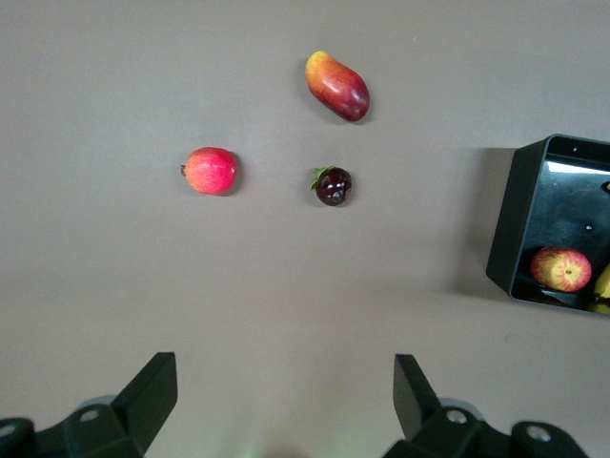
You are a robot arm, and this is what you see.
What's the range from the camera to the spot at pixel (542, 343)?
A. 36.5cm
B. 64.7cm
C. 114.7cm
B.

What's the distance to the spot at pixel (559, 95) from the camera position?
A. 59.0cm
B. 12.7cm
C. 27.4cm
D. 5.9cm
A.

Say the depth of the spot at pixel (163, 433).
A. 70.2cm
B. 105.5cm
A.

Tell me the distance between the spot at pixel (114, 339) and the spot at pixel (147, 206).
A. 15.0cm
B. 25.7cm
B.

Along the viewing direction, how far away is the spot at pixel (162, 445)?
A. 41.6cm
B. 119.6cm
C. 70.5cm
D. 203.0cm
C.

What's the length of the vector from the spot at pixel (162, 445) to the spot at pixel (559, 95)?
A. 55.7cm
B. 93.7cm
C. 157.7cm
B.

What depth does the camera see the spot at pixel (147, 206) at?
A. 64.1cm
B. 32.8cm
A.

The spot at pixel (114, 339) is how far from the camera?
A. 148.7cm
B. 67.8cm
B.

